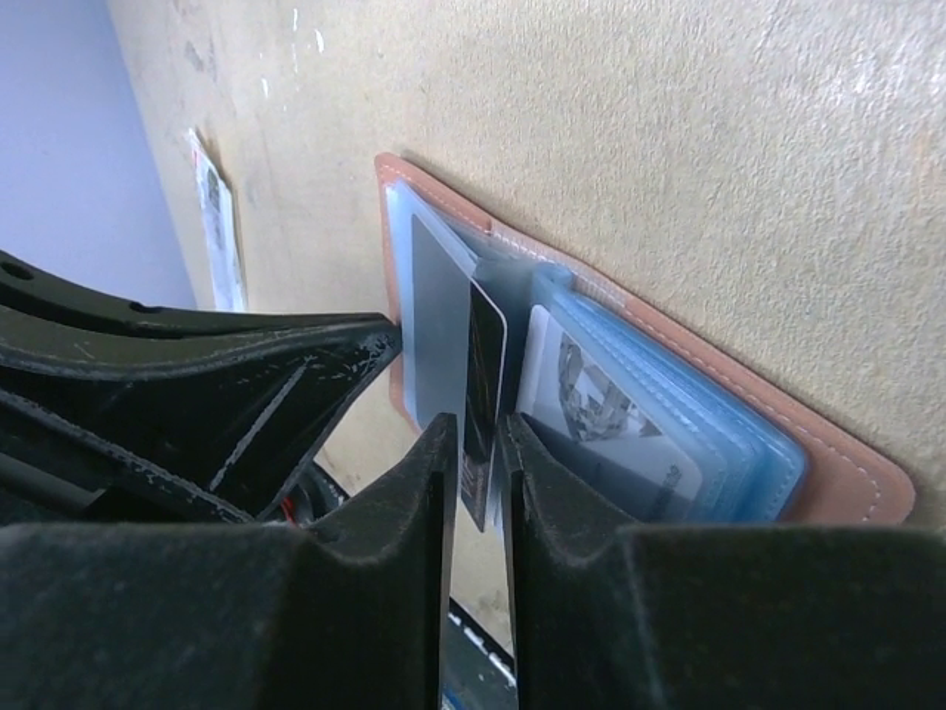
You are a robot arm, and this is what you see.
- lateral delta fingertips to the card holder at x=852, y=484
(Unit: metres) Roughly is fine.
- Right by 0.06 m
